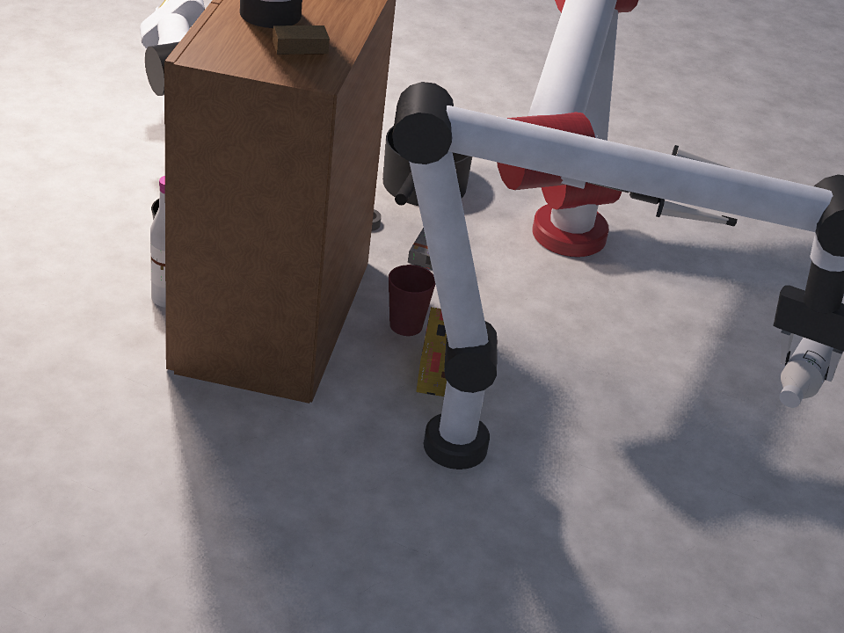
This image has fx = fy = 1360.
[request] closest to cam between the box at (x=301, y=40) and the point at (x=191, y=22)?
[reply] box at (x=301, y=40)
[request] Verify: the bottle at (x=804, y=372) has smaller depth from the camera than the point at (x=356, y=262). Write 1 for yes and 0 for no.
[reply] 1
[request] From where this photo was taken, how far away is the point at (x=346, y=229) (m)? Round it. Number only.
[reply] 2.1
